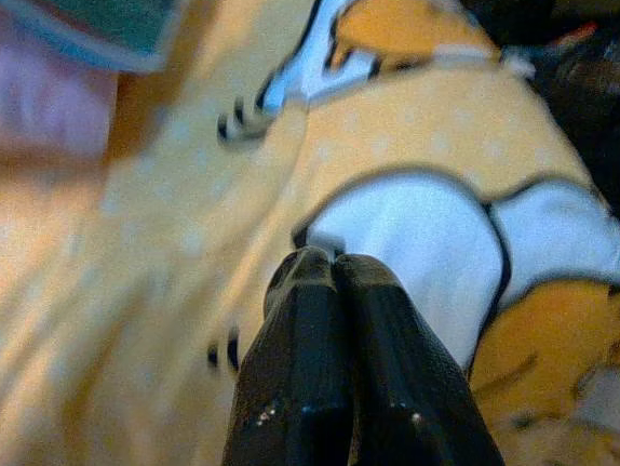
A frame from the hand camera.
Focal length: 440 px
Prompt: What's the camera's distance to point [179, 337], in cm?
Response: Point [179, 337] sits about 20.3 cm away.

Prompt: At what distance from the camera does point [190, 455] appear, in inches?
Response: It's about 8.6 in away.

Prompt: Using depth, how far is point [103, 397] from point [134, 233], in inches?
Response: I'd say 3.1 in.

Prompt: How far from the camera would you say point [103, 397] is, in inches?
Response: It's 7.9 in away.

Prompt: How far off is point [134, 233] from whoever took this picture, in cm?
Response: Depth: 22.2 cm.

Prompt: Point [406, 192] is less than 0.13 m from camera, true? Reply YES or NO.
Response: NO.

